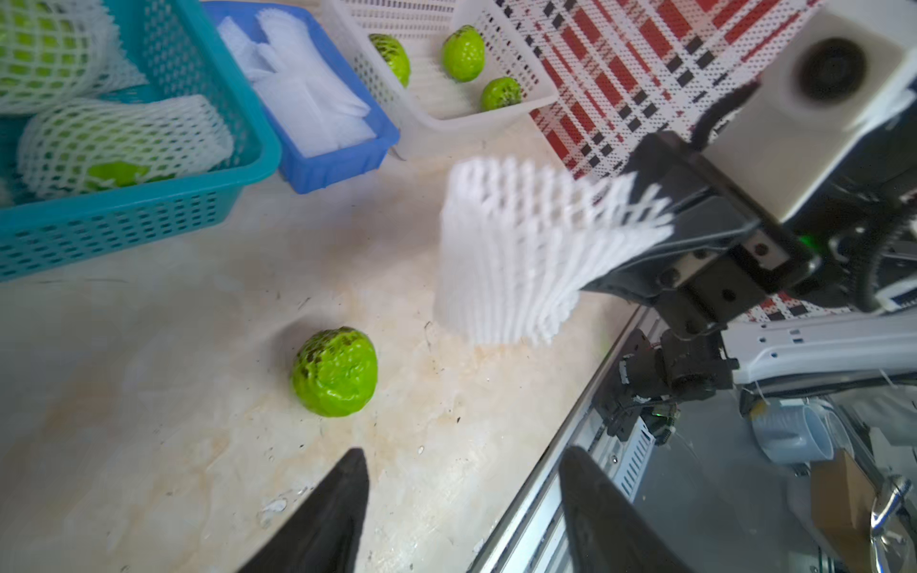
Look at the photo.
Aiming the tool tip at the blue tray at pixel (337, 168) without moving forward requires 140mm to the left and 33mm up.
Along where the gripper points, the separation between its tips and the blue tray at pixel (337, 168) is 312mm.
